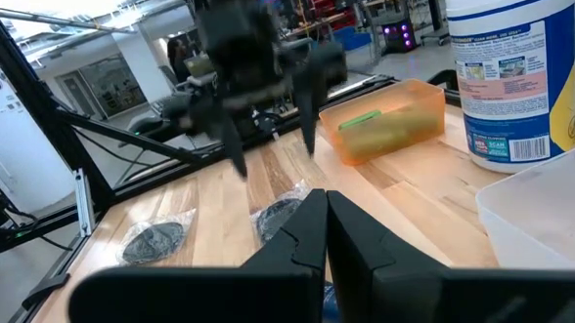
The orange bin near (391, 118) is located 394 mm from the end effector's fingertips.
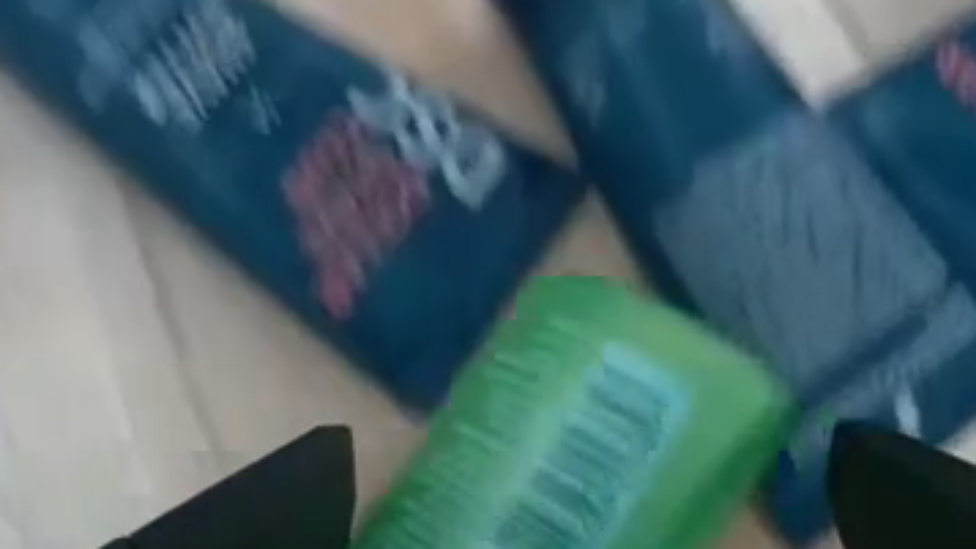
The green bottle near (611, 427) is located 8 mm from the end effector's fingertips.
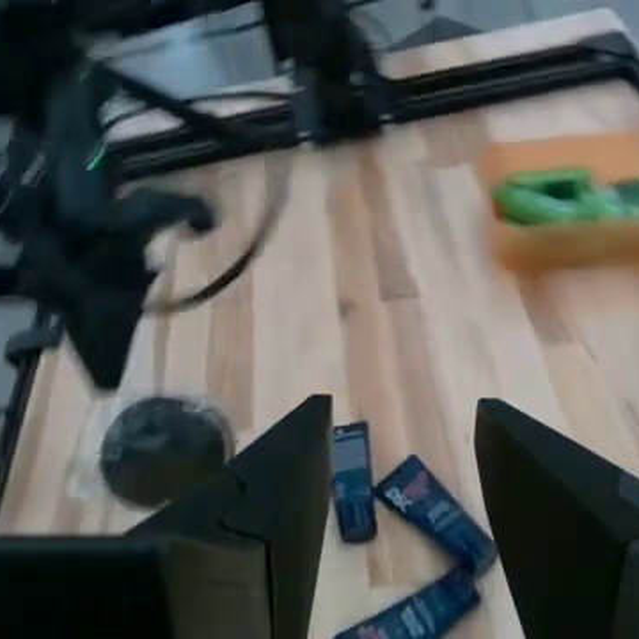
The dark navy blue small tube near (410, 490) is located 357 mm from the end effector's fingertips.
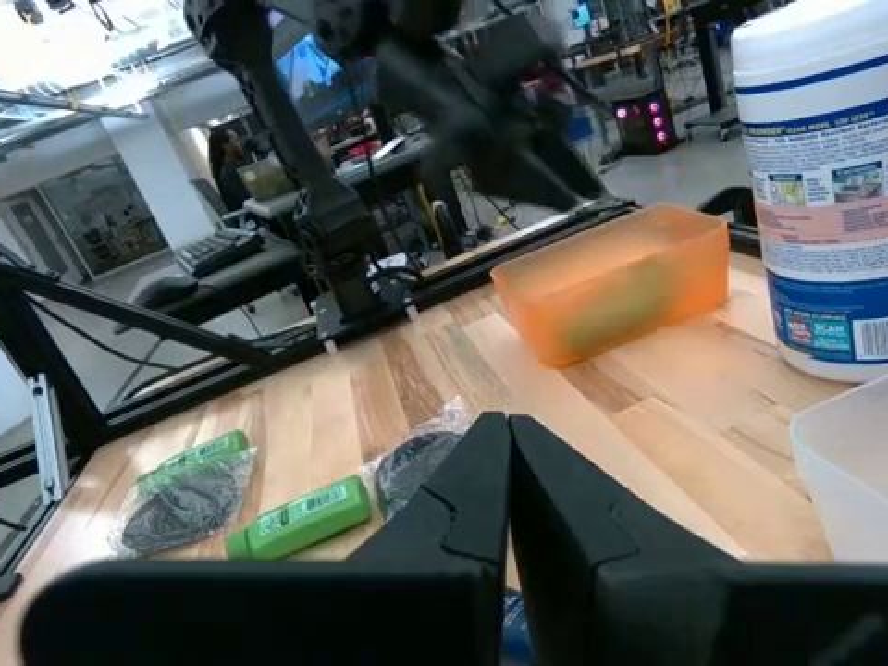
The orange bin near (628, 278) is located 393 mm from the end effector's fingertips.
